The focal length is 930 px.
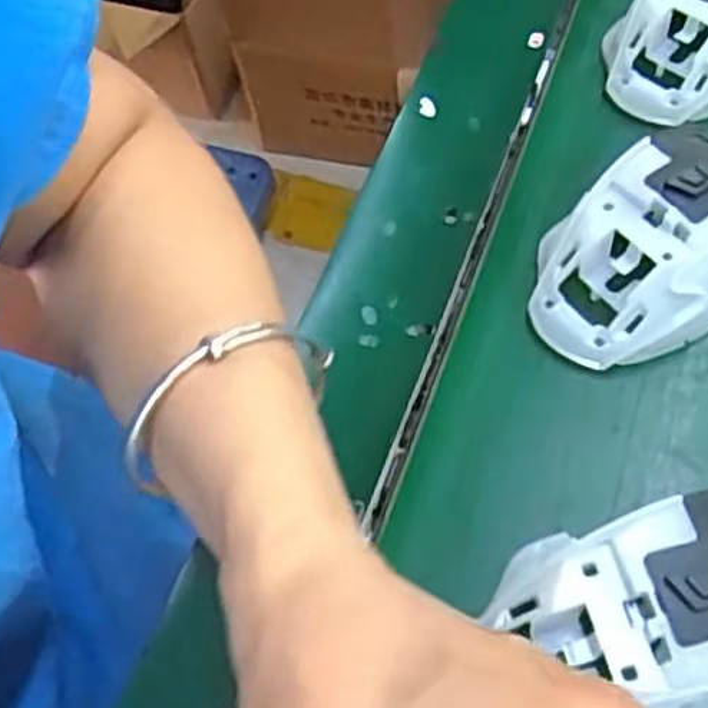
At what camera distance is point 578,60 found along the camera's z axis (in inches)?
15.97

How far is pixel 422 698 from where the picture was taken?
6.99 inches

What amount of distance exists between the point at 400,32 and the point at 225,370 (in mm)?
852

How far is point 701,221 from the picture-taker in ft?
1.027

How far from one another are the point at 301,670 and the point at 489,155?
240mm

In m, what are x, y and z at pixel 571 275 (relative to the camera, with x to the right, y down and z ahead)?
(0.078, -0.028, 0.330)

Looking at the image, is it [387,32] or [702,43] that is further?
[387,32]

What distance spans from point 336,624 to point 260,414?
0.227 ft

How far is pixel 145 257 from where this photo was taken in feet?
0.976

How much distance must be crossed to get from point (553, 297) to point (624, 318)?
0.089 ft

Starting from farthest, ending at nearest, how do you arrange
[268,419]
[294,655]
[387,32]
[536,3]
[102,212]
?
[387,32] > [536,3] > [102,212] > [268,419] > [294,655]

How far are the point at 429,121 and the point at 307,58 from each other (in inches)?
30.68

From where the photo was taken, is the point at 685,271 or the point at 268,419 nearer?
the point at 268,419

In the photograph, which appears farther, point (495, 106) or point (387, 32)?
point (387, 32)

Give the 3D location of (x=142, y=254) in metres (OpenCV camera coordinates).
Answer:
(-0.066, -0.032, 0.298)

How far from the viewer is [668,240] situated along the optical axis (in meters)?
0.313

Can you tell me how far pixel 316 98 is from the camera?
1176mm

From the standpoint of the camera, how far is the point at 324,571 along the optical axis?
207 mm

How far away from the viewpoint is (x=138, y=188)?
0.310 m

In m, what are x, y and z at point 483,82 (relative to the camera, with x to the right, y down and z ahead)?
(0.056, -0.118, 0.393)

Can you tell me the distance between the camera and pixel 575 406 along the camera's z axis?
0.325 metres

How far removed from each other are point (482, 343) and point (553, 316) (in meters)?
0.030

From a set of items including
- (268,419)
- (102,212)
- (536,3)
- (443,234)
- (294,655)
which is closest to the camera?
(294,655)
